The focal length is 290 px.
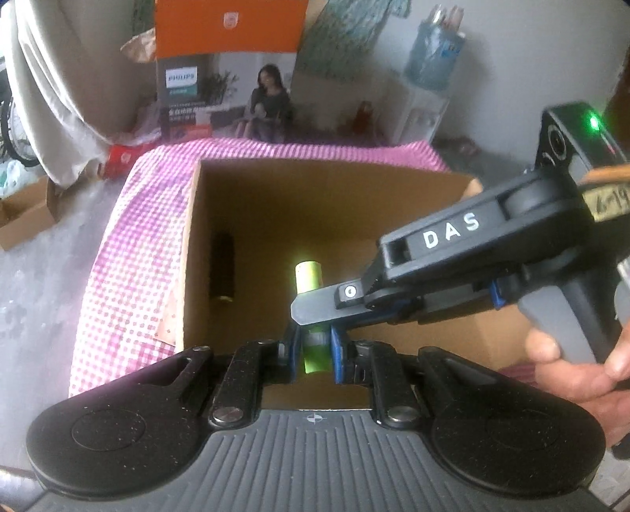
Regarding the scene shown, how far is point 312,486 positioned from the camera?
41mm

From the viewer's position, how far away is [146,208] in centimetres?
31.4

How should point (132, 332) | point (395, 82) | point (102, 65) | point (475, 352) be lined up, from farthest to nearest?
point (395, 82)
point (102, 65)
point (475, 352)
point (132, 332)

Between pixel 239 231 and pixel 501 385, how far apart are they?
0.273 m

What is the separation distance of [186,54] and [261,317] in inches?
30.48

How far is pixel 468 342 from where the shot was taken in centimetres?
27.4

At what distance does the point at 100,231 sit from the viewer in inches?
31.15

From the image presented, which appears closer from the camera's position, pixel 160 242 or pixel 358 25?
pixel 160 242

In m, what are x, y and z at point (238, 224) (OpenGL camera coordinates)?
(-0.078, 0.036, -0.290)

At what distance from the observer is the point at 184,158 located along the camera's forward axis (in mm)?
383

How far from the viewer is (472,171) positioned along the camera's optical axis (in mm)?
1518

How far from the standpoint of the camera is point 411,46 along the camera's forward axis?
1.192m

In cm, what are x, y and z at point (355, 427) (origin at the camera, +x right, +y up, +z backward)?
(0.9, -3.8, -5.8)

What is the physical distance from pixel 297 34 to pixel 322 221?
27.19 inches

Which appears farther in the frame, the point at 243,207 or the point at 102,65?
the point at 102,65

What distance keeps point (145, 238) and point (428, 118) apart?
1506 millimetres

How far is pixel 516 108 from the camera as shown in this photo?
1479 millimetres
